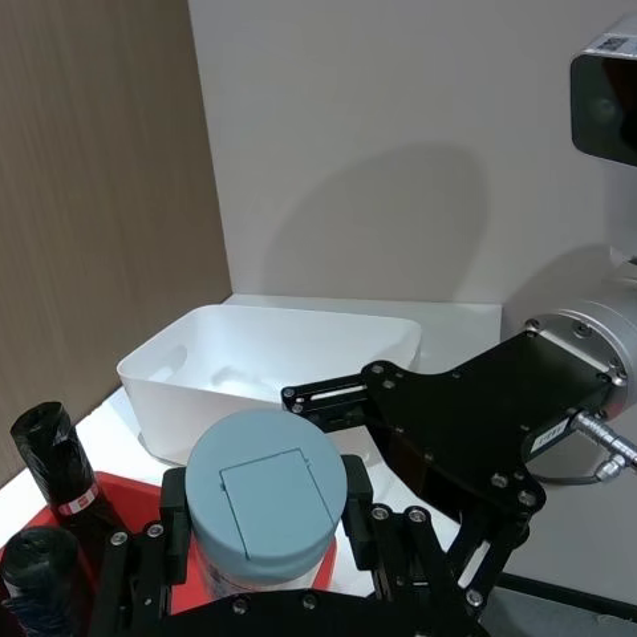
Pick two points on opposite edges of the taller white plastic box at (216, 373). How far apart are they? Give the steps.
Real span ≈ 28.2 cm
Endpoints: (134, 409), (356, 314)
Span in pixels = √((356 − 134)² + (409 − 314)²) = 241 px
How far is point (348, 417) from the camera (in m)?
0.23
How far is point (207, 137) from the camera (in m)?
0.95
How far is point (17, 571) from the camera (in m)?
0.26
